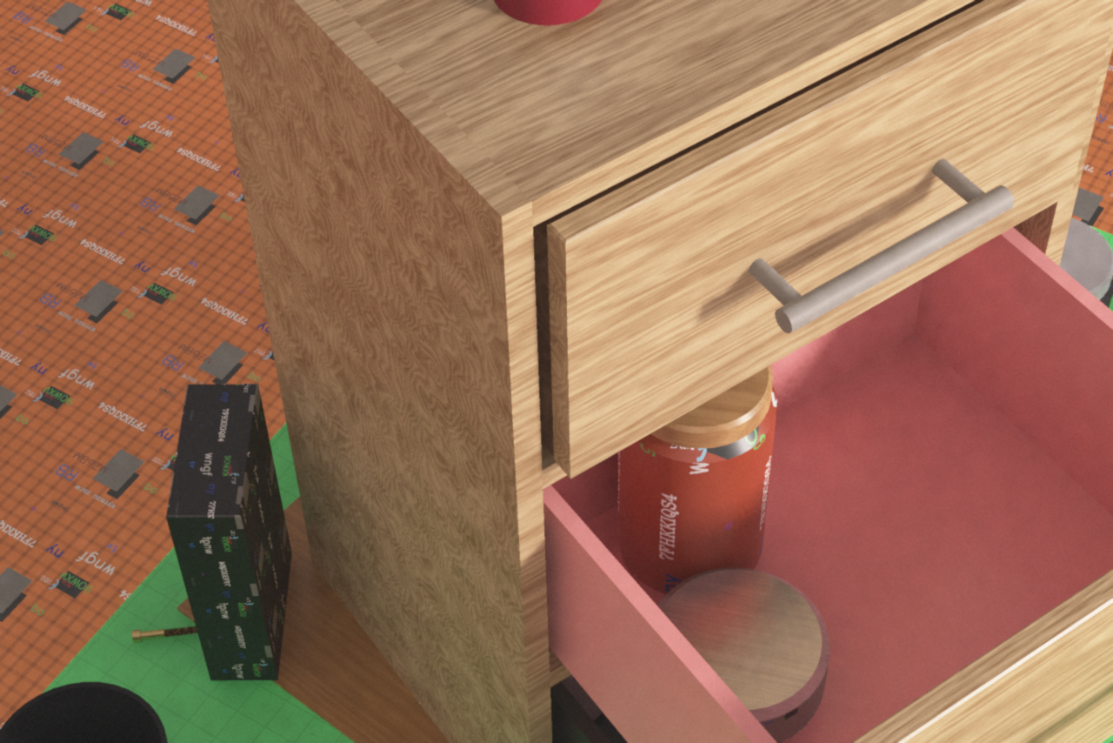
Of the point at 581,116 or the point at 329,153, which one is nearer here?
the point at 581,116

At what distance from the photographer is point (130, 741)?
1.10m

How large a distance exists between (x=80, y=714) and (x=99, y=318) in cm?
132.4

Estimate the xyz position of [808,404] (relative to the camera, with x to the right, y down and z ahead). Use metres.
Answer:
(0.133, 0.017, 1.099)

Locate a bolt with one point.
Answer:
[161, 633]

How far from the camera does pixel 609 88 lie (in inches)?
31.15

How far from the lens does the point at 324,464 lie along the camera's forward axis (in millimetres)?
1121

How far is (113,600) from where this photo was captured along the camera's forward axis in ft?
6.95

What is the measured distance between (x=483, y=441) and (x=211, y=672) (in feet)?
1.26

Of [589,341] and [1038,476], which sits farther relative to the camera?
[1038,476]

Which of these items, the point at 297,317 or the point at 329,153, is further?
the point at 297,317

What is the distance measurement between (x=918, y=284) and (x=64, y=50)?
180.8 centimetres

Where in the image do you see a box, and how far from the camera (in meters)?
(230, 531), 1.087 meters

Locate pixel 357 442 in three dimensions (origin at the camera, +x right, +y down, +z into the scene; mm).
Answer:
(-100, 36, 1046)

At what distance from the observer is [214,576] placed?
1119mm

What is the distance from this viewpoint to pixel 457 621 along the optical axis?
41.03 inches

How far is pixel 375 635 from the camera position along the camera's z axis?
3.950 feet

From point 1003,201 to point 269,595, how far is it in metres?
0.50

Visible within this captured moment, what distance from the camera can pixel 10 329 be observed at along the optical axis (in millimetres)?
2360
